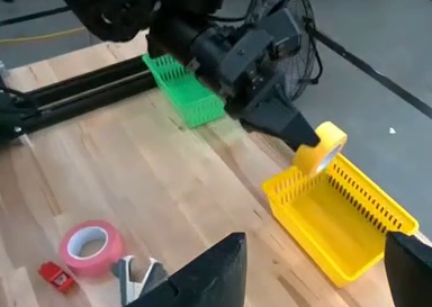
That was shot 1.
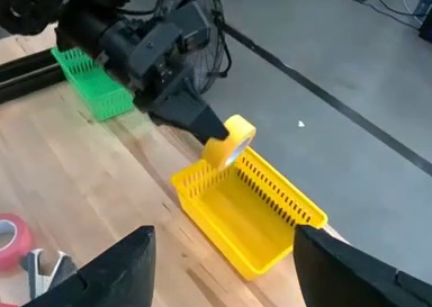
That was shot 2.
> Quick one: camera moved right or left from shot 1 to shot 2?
right
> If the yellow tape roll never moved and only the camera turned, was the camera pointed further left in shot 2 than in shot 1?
no
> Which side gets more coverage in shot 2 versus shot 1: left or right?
right
